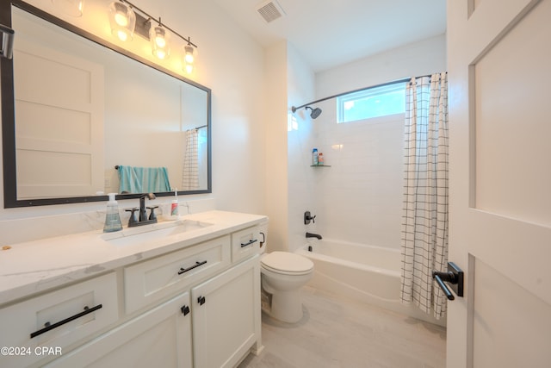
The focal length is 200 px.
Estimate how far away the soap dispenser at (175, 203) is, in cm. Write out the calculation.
Edges: (175, 188), (175, 218)
Actual size ≈ 19.5 cm
Apparent size = 218 − 188 = 30 px
Distance from the camera = focal length × actual size ÷ apparent size = 200 × 19.5 ÷ 30 = 130.0 cm
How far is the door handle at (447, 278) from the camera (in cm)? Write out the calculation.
Edges: (434, 271), (454, 299)
Actual size ≈ 10.3 cm
Apparent size = √((454 − 434)² + (299 − 271)²) = 34 px
Distance from the camera = focal length × actual size ÷ apparent size = 200 × 10.3 ÷ 34 = 60.6 cm
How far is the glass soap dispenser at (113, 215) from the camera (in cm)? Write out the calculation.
Edges: (113, 192), (112, 232)
Actual size ≈ 19.9 cm
Apparent size = √((113 − 112)² + (232 − 192)²) = 40 px
Distance from the camera = focal length × actual size ÷ apparent size = 200 × 19.9 ÷ 40 = 99.5 cm
